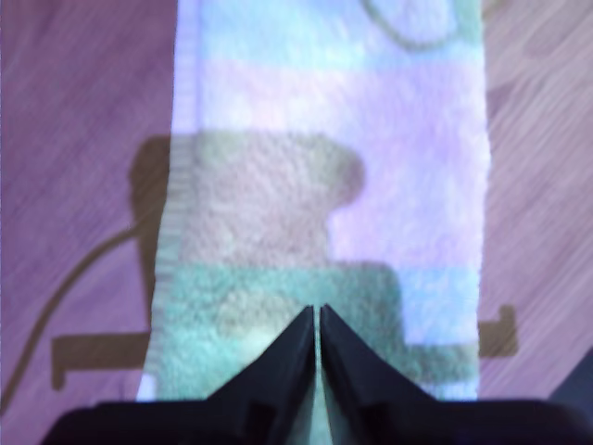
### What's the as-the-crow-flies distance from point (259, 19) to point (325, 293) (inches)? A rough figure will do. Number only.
4

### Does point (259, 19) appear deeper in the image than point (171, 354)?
yep

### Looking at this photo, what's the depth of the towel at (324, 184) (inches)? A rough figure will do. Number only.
6

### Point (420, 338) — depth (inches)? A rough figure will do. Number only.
6

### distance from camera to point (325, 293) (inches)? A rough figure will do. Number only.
6

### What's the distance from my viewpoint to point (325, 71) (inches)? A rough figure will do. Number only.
7

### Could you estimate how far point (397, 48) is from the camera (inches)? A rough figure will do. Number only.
7

